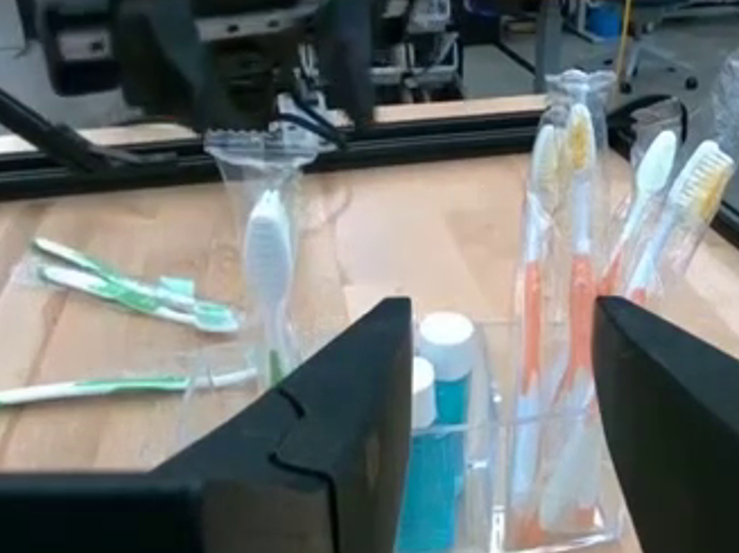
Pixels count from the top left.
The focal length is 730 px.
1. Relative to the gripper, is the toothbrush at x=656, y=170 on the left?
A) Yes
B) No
B
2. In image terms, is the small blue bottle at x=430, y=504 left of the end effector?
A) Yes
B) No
A
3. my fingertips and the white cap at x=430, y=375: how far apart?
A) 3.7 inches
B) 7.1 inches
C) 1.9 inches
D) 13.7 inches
B
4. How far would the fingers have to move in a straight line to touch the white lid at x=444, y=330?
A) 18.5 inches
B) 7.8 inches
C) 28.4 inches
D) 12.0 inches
B
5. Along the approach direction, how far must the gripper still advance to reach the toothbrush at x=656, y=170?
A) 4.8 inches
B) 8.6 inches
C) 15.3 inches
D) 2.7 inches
B
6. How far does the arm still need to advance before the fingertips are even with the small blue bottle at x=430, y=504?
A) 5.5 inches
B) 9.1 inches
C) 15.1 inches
A
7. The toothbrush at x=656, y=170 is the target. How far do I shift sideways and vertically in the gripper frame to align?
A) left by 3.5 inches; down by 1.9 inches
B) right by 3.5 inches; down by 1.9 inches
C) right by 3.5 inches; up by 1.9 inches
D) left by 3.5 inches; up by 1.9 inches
B
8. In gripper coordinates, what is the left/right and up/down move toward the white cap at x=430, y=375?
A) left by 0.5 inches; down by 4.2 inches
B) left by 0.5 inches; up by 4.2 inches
A
